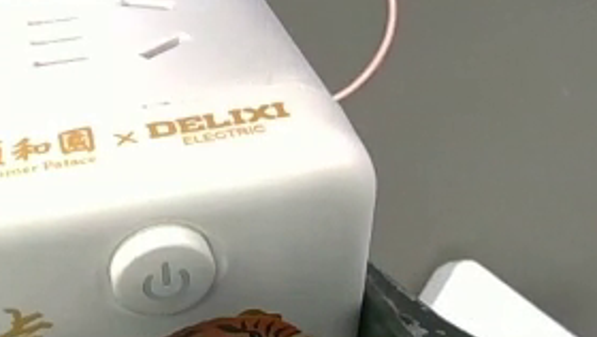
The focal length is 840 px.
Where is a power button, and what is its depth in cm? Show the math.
Pixel: (165, 265)
Opposite edges: (112, 287), (211, 254)
Apparent size = √((211 - 112)² + (287 - 254)²) = 104 px
Physical size ≈ 1.2 cm
Depth = focal length · physical size / apparent size = 840 · 1.2 / 104 = 9.7 cm
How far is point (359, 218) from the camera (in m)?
0.102
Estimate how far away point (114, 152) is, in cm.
9.5
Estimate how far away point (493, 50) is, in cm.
44.0
